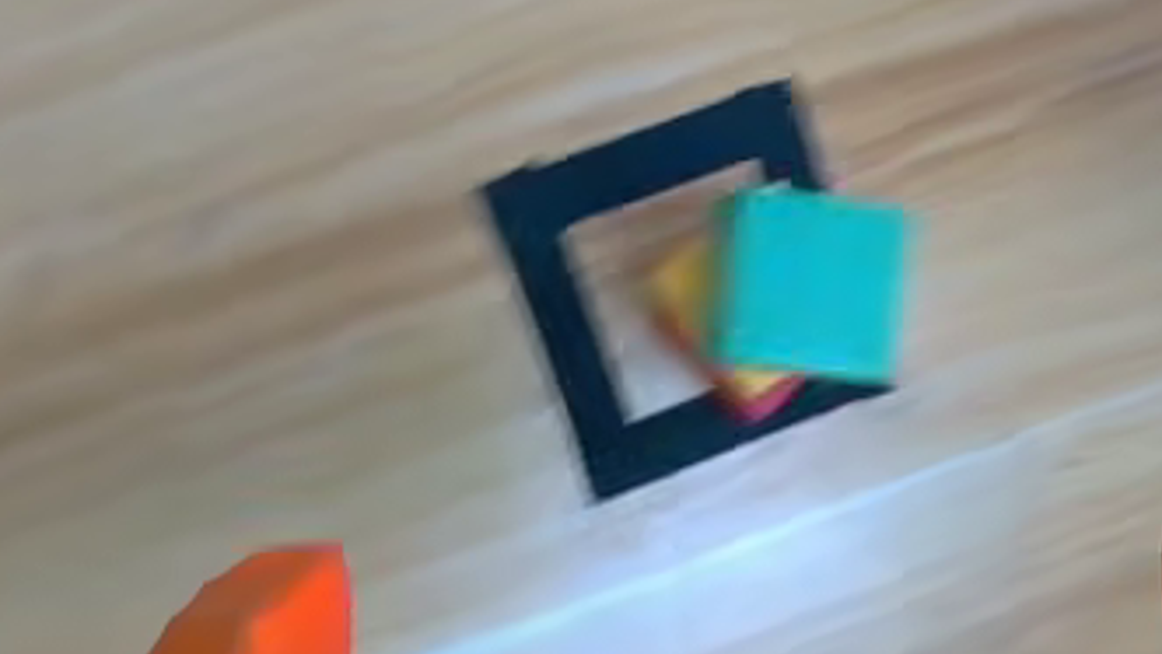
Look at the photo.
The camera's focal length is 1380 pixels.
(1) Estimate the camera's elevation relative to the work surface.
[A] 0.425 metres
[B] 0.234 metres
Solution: [A] 0.425 metres
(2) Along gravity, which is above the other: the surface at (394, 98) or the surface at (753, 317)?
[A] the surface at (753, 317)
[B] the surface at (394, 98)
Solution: [A] the surface at (753, 317)
